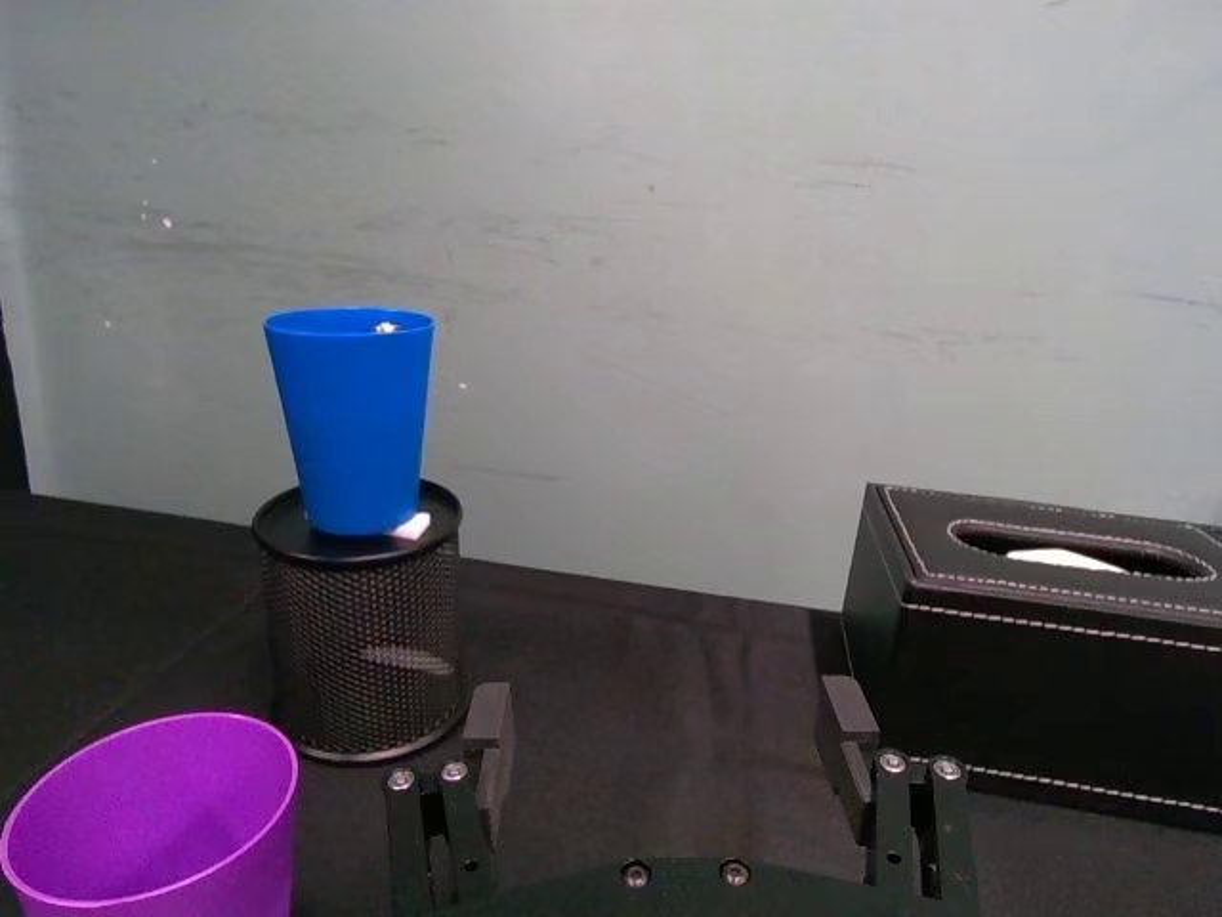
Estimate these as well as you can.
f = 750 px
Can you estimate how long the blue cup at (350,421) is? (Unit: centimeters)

9.5

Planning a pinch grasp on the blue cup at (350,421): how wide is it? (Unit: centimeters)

5.2

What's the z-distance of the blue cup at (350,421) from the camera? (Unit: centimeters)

27.2

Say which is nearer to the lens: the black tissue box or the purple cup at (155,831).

purple cup

